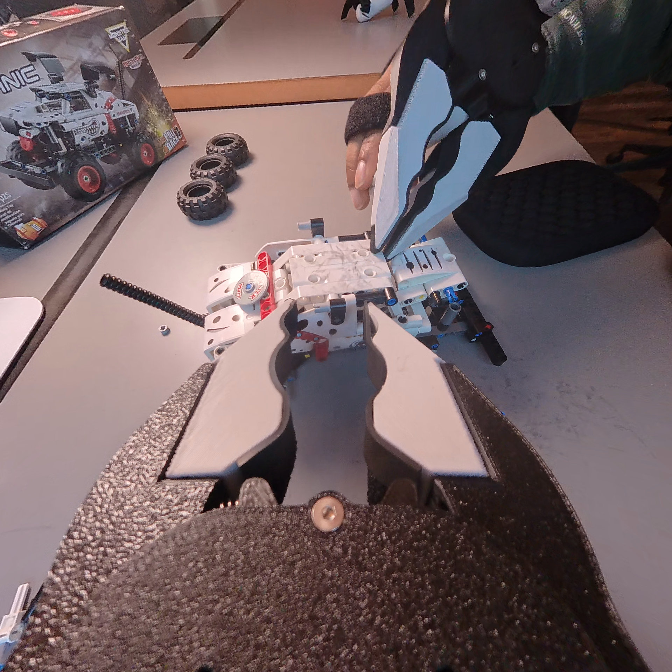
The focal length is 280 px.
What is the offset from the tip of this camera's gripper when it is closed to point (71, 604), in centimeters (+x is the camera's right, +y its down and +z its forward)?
(-4.2, 5.7, -10.8)

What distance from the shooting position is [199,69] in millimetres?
524

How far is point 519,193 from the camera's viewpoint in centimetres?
29.4

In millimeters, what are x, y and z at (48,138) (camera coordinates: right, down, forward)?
(-308, -211, 302)

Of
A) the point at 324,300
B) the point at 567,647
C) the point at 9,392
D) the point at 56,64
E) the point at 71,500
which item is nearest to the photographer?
the point at 567,647

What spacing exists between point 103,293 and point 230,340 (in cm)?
21.7

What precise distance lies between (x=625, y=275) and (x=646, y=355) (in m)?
0.085

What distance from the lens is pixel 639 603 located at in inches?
5.58

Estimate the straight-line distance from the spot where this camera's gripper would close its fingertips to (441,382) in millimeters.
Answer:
78

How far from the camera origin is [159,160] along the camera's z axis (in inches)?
16.11

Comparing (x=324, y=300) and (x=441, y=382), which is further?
(x=324, y=300)

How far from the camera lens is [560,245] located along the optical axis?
0.255m

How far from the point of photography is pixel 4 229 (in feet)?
0.982

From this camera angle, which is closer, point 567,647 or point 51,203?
point 567,647

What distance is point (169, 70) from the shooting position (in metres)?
0.529

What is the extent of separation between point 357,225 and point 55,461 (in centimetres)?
32.6

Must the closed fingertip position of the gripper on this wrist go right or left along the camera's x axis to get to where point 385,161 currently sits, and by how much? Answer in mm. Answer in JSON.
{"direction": "right", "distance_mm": 28}

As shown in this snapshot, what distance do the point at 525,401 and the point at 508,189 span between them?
0.230m

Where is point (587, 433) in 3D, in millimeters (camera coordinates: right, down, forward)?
(165, 64, 186)

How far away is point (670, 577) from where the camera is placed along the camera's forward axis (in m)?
0.146

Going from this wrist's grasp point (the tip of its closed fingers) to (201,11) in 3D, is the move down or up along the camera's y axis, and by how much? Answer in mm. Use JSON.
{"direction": "up", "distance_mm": 912}

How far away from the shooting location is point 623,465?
17.5cm

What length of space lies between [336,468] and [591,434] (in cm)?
16.9

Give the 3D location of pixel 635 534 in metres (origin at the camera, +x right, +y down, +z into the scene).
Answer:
(0.166, 0.110, 0.156)

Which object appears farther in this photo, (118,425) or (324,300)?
(118,425)

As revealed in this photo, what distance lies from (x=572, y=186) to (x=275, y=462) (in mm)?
392

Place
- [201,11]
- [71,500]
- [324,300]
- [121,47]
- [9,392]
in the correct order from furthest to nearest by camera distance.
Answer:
[201,11], [121,47], [9,392], [71,500], [324,300]
